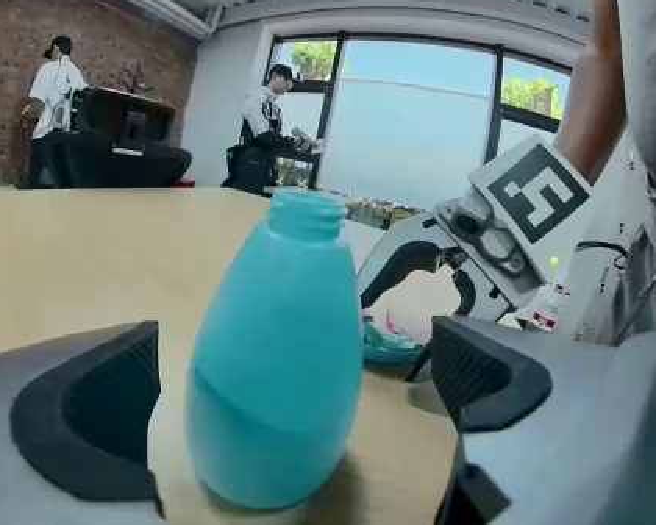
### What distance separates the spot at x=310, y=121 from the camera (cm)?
235.6cm

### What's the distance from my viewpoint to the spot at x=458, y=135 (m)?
1.936m

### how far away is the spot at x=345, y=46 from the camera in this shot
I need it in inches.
75.5in

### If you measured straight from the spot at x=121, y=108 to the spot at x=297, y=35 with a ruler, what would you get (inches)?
109.4in

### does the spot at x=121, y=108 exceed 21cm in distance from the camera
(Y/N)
Y

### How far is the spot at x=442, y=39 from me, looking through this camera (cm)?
160.1cm

